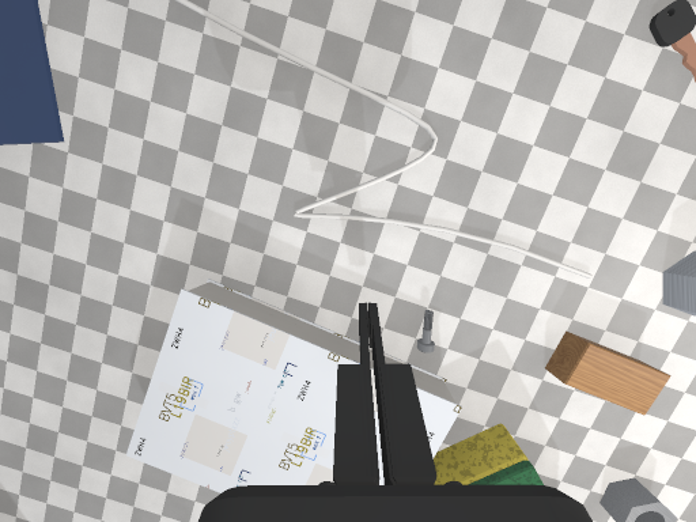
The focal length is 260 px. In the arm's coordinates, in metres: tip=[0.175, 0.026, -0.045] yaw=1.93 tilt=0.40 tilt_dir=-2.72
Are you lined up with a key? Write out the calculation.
Key: at (677, 31)
Spot straight below the gripper: (366, 302)
Gap right in the image: about 0.176 m
Gap up in the image: about 0.161 m
Image right, in the arm's axes = (cos(yaw), sin(yaw)) = (cos(1.93), sin(1.93)) = (-0.352, 0.936)
Image up, in the arm's axes = (-sin(yaw), cos(yaw)) = (-0.936, -0.352)
Move = gap right * image right + gap up * image up = 0.176 * (-0.352, 0.936) + 0.161 * (-0.936, -0.352) = (-0.213, 0.108) m
Target = tip + move = (0.175, 0.026) + (-0.213, 0.108) = (-0.038, 0.134) m
Length of the move = sqrt((-0.213)^2 + 0.108^2) = 0.239 m
Lined up (within 0.02 m)? 0.239 >= 0.02, so no
